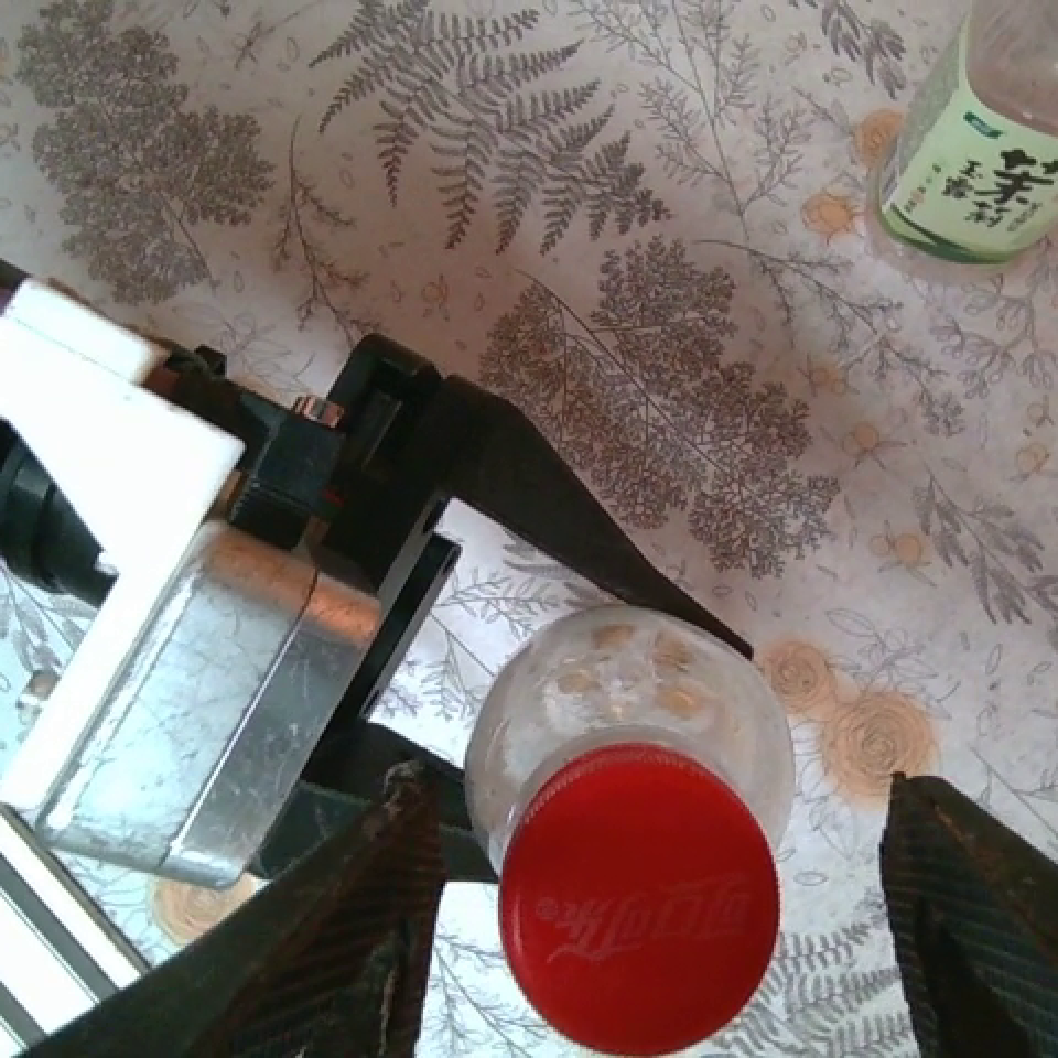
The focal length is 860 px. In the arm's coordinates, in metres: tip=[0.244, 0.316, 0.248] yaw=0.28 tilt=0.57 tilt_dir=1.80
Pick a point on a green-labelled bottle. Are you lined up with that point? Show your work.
Green-labelled bottle: pixel (1012, 150)
Spot straight below the gripper: (664, 824)
Offset right in the picture ≈ 0.106 m
Offset up in the picture ≈ 0.155 m
Picture right, in the arm's axes = (cos(yaw), sin(yaw)) = (cos(0.28), sin(0.28)) = (0.961, 0.276)
Picture up, in the arm's axes = (-sin(yaw), cos(yaw)) = (-0.276, 0.961)
Move = offset right * picture right + offset up * picture up = 0.106 * (0.961, 0.276) + 0.155 * (-0.276, 0.961) = (0.059, 0.178) m
New position = tip + move = (0.244, 0.316) + (0.059, 0.178) = (0.303, 0.494) m
Length of the move = sqrt(0.059^2 + 0.178^2) = 0.188 m
Lined up (within 0.02 m)? 0.188 >= 0.02, so no
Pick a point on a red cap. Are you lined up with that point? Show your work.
Red cap: pixel (644, 900)
Spot straight below the gripper: (664, 824)
Offset right in the picture ≈ -0.003 m
Offset up in the picture ≈ -0.005 m
Picture right, in the arm's axes = (cos(yaw), sin(yaw)) = (cos(0.28), sin(0.28)) = (0.961, 0.276)
Picture up, in the arm's axes = (-sin(yaw), cos(yaw)) = (-0.276, 0.961)
Move = offset right * picture right + offset up * picture up = -0.003 * (0.961, 0.276) + (-0.005) * (-0.276, 0.961) = (-0.002, -0.006) m
New position = tip + move = (0.244, 0.316) + (-0.002, -0.006) = (0.242, 0.310) m
Length of the move = sqrt((-0.002)^2 + (-0.006)^2) = 0.006 m
Lined up (within 0.02 m)? 0.006 < 0.02, so yes
